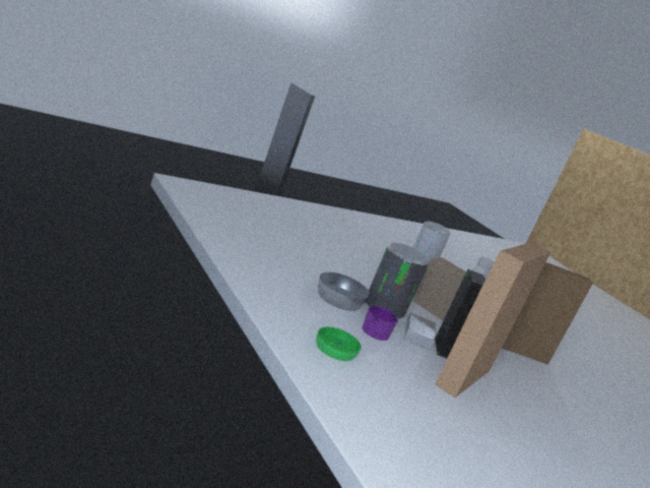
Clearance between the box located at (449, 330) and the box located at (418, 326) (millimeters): 7
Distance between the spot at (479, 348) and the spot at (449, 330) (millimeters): 120
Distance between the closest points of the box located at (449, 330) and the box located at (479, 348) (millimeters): 15
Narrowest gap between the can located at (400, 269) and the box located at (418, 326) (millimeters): 7
